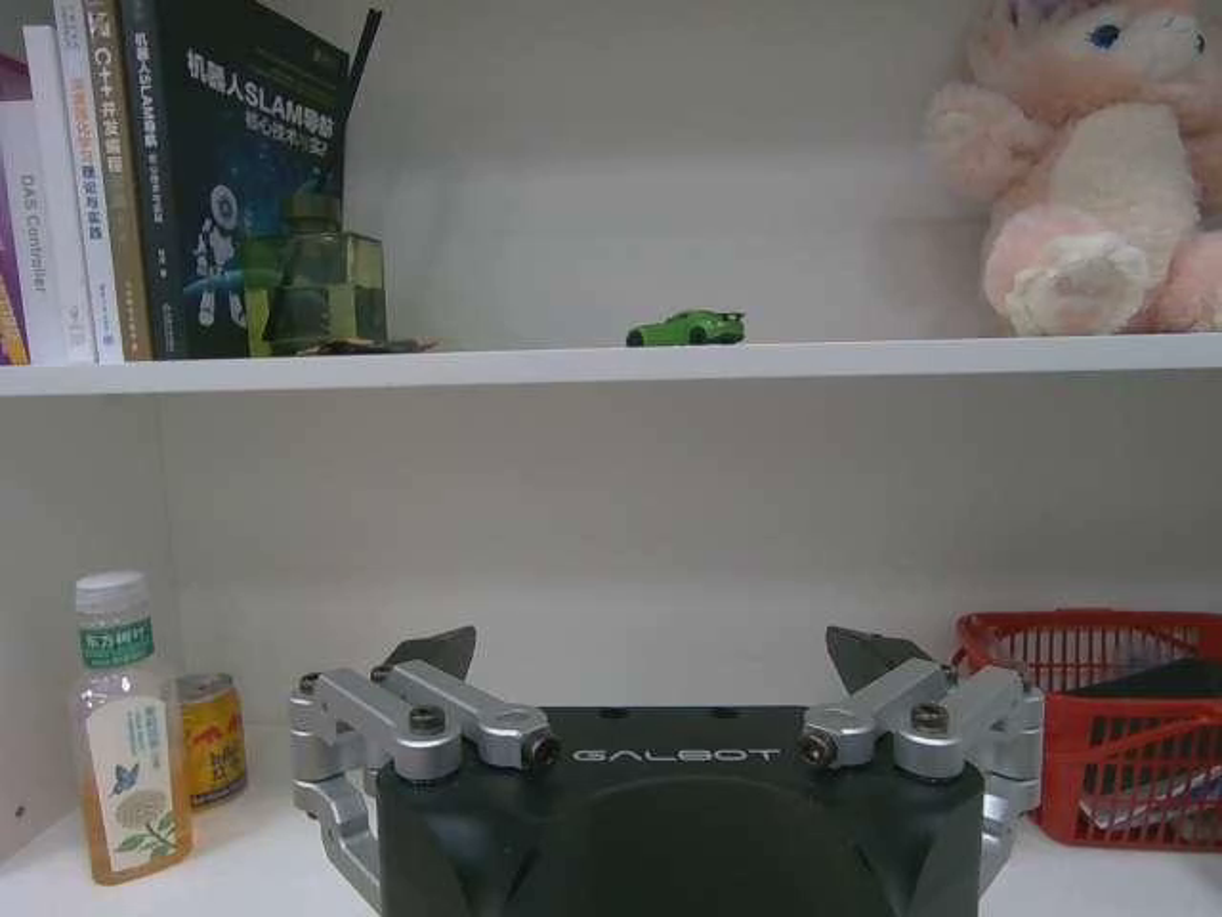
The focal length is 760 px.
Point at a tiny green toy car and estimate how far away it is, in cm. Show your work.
Location: (686, 329)
Edge pixels: (630, 329), (743, 326)
Apparent size = √((743 − 630)² + (329 − 326)²) = 113 px
Real size ≈ 7.6 cm
Distance from the camera = focal length × real size ÷ apparent size = 760 × 7.6 ÷ 113 = 51.1 cm
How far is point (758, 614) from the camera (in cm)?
66.9
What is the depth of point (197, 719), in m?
0.574
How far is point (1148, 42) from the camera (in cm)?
48.2
